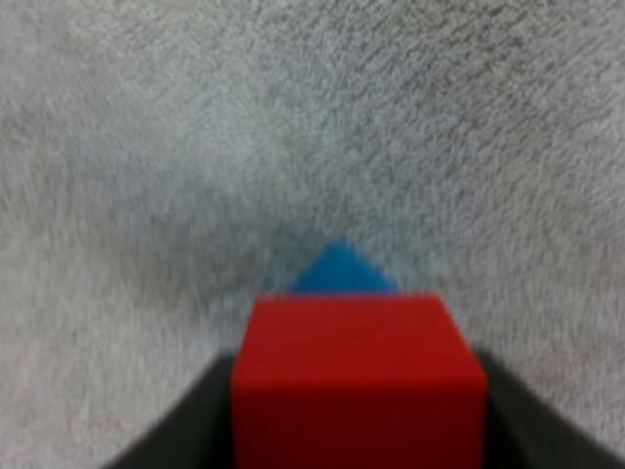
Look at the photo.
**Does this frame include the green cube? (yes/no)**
no

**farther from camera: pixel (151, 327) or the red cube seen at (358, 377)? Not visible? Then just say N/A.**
pixel (151, 327)

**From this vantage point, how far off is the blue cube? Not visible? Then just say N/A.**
roughly 18.4 centimeters

